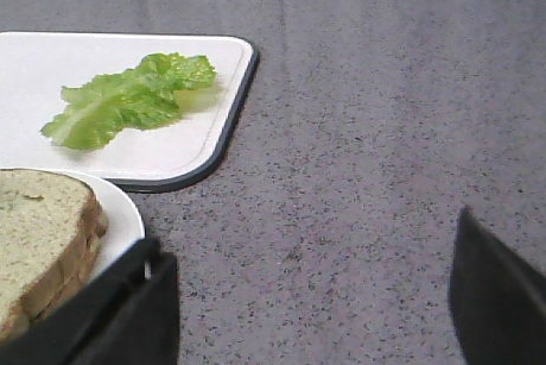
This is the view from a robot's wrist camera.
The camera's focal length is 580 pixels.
the bread lateral side	Left.
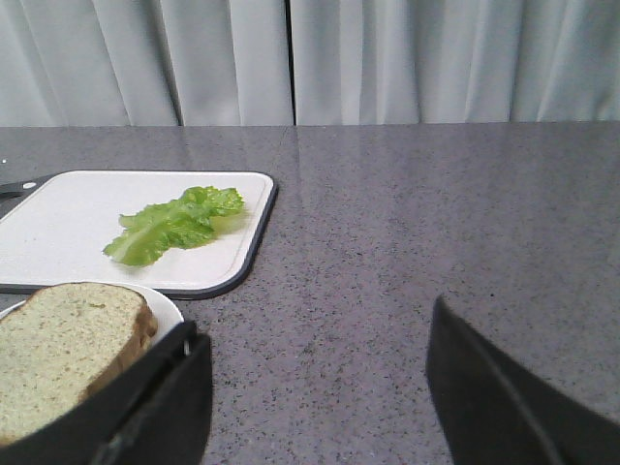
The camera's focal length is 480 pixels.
the lettuce lateral side	Left.
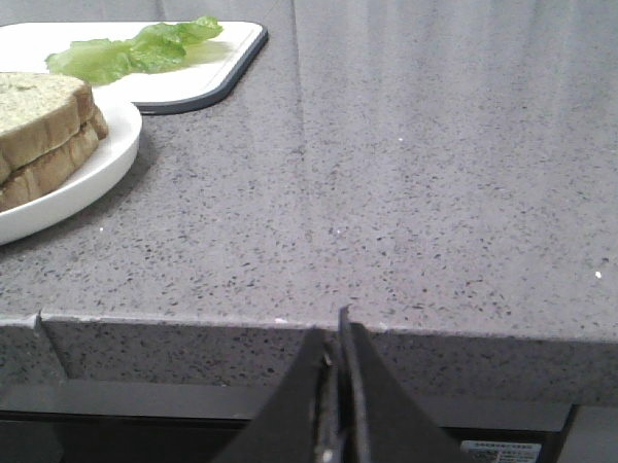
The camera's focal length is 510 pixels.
the lettuce lateral side	Left.
